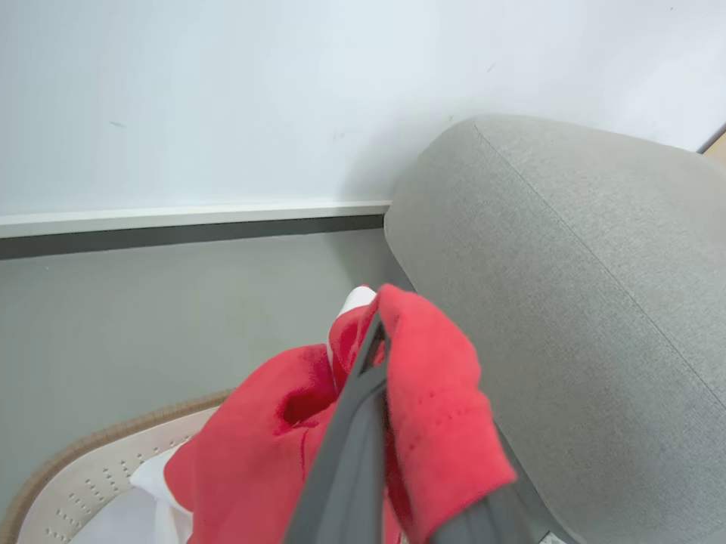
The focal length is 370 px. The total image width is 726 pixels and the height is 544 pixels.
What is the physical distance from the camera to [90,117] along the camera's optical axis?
0.424 metres

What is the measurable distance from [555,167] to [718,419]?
304 millimetres

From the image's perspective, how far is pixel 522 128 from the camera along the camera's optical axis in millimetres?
474

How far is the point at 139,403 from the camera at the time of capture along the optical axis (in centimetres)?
43.5

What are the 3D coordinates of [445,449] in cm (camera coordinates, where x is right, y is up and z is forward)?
(1.4, -3.1, 6.1)

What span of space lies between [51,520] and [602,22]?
96.2 cm

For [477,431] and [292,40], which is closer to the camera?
[477,431]

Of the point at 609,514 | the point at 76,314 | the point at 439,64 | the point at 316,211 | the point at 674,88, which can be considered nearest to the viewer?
the point at 609,514

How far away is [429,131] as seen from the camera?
0.653m

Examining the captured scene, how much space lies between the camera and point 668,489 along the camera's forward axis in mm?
297

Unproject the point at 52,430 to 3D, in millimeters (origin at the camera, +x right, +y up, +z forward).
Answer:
(-324, -166, 391)

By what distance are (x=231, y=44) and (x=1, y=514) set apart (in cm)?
52.0

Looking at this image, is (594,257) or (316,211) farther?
(316,211)

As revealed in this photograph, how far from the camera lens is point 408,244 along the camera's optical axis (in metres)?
0.556

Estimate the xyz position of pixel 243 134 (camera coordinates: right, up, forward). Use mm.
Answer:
(-160, 185, 518)

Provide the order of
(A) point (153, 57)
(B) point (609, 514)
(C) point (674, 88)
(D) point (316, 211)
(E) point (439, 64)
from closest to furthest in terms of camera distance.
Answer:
(B) point (609, 514) < (A) point (153, 57) < (E) point (439, 64) < (D) point (316, 211) < (C) point (674, 88)

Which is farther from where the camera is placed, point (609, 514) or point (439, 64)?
point (439, 64)

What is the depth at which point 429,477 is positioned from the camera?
2.31 inches

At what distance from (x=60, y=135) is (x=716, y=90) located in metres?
1.530

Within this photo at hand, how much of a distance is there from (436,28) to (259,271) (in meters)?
0.446

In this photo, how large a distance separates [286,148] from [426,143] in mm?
259

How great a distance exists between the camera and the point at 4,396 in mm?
397

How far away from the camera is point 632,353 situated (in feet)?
1.057
